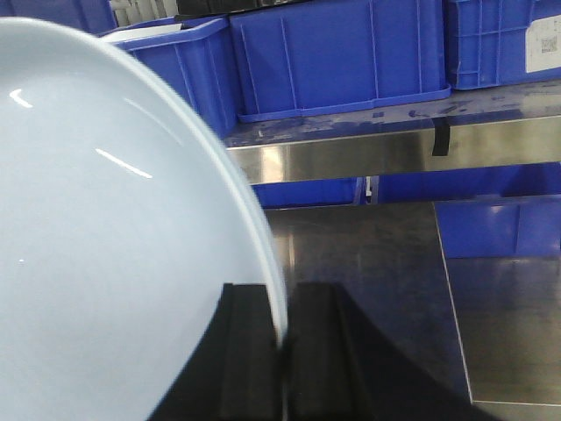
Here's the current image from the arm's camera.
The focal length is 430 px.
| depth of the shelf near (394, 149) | 22.1 inches |
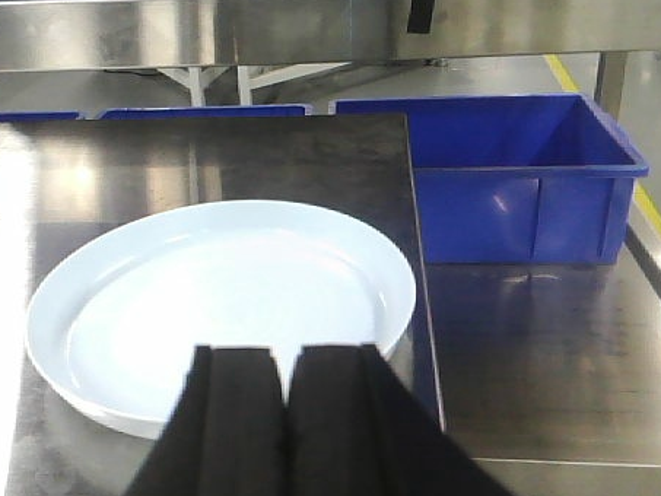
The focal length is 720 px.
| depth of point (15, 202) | 19.0 inches |
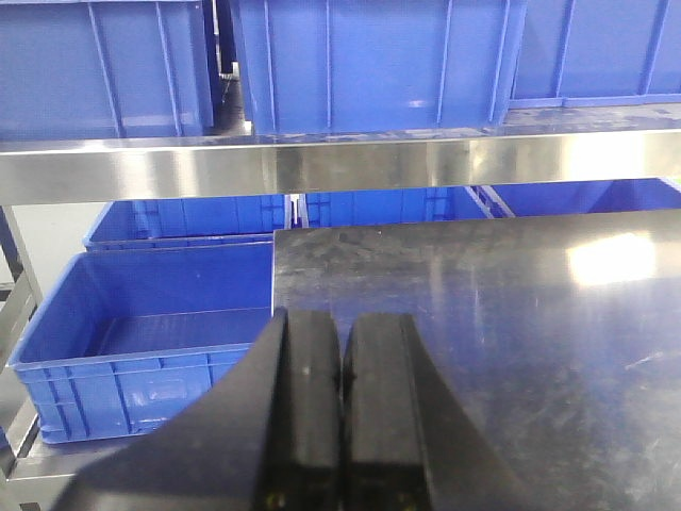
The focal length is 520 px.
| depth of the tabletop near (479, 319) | 18.4 inches |
